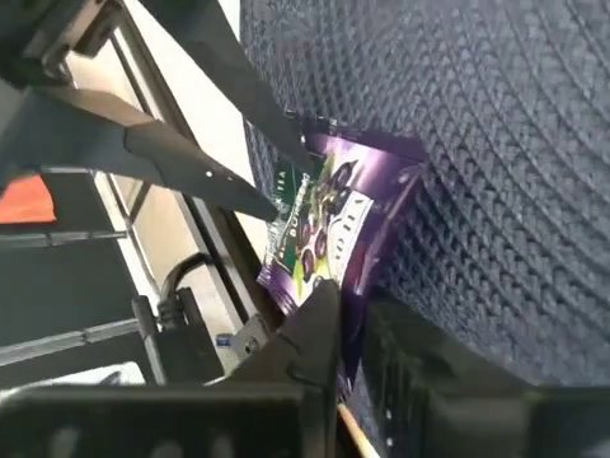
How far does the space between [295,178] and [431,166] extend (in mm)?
48

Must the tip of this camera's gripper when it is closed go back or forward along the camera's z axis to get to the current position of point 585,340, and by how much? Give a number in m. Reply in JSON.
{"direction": "back", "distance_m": 0.020}

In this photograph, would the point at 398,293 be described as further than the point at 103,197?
No

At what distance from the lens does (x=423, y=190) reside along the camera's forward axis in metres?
0.115

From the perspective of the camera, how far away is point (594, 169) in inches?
3.37

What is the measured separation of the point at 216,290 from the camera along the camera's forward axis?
0.607 ft

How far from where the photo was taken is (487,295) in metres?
0.104

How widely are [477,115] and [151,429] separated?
9.9 cm

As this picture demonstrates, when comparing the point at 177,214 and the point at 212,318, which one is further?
the point at 177,214

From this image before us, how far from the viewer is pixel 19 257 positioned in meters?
1.889

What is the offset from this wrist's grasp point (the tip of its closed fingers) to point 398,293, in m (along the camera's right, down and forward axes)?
(0.014, 0.000, 0.013)

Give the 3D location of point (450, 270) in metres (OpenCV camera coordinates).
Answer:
(0.040, 0.011, 0.111)

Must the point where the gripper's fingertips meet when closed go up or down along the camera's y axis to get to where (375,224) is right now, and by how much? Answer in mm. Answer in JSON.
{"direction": "up", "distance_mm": 20}

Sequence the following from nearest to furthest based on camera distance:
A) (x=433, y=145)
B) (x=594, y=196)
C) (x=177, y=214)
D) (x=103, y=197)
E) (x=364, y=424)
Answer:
(x=594, y=196)
(x=433, y=145)
(x=364, y=424)
(x=177, y=214)
(x=103, y=197)

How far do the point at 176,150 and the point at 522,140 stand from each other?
94 mm

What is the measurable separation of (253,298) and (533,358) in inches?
4.12

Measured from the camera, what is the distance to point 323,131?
5.24 inches

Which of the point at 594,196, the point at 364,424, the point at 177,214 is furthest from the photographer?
the point at 177,214

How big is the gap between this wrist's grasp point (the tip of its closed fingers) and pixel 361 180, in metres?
0.032

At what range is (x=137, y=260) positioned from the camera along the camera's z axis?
2.181 meters

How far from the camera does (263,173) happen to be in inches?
6.22

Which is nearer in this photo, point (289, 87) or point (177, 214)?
point (289, 87)

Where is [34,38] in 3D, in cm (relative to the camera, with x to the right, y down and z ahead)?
(-7.2, -5.1, 11.1)

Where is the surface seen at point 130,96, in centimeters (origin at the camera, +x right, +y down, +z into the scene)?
(-10.0, -7.6, 23.7)

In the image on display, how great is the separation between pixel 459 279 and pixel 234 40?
9.0 cm

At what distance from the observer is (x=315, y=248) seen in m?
0.121
